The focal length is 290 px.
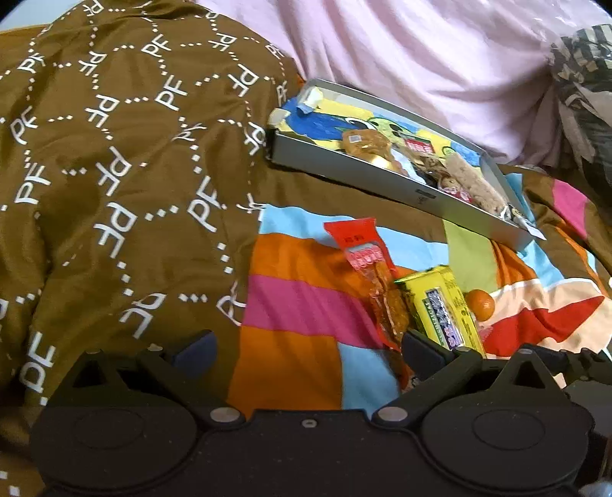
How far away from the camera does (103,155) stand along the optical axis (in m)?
0.163

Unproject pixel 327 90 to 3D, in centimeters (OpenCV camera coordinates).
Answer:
(3.1, -29.4, 41.8)

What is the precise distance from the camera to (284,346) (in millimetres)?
185

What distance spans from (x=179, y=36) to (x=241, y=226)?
0.757 feet

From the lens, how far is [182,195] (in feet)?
0.582

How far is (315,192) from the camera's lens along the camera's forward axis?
283 millimetres

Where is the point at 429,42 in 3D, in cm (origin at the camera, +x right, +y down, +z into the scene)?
(21.3, -39.5, 36.1)

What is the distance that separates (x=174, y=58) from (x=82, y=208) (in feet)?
0.580

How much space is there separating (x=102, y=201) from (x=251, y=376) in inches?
6.34

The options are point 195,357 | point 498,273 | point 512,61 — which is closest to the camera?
point 195,357

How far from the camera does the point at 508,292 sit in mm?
279

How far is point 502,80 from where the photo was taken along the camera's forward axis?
0.386 meters

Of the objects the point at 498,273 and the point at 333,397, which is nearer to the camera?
the point at 333,397

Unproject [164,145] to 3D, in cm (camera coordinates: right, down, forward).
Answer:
(-11.2, -9.3, 18.8)

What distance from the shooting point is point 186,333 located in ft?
0.475

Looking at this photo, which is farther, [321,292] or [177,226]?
[321,292]

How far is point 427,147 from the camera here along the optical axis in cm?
36.4

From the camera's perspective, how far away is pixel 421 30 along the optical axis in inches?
13.78

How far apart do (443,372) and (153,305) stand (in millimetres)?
138

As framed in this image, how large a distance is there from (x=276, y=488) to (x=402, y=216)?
283 millimetres

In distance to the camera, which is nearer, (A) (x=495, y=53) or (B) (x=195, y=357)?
(B) (x=195, y=357)

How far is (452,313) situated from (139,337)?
21.8 centimetres

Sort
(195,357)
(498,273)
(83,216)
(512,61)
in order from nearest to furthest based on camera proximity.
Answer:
(195,357) → (83,216) → (498,273) → (512,61)
